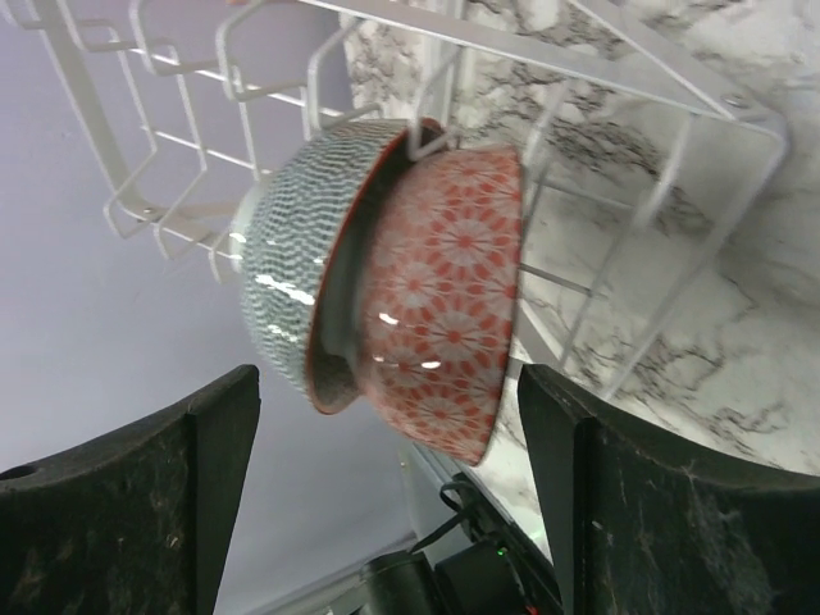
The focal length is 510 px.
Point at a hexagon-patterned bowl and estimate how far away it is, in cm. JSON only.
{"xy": [440, 281], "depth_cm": 13.6}
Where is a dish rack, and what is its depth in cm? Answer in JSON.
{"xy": [679, 82], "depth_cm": 15.8}
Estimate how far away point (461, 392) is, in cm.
14.0
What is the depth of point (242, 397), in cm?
13.0
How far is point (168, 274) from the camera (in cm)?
50.7
